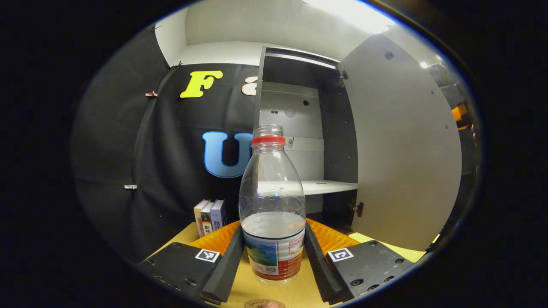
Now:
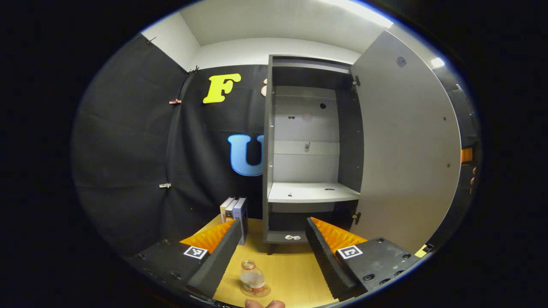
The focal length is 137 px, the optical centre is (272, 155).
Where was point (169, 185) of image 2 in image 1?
[135, 186]
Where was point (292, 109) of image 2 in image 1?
[275, 104]
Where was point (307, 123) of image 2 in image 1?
[290, 119]
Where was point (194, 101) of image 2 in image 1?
[171, 95]
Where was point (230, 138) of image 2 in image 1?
[205, 136]
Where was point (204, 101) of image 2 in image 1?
[181, 95]
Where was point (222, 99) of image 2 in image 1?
[201, 94]
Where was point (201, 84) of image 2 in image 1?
[181, 79]
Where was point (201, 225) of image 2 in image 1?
[173, 233]
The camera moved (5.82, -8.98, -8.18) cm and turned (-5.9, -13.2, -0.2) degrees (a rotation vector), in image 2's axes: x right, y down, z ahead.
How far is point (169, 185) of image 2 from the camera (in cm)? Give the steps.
In image 1: (135, 186)
Lens distortion: too large to triangulate
Depth by eye ≈ 79.7 cm
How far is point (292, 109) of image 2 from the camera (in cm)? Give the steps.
In image 1: (275, 104)
Lens distortion: too large to triangulate
Depth by eye ≈ 70.8 cm
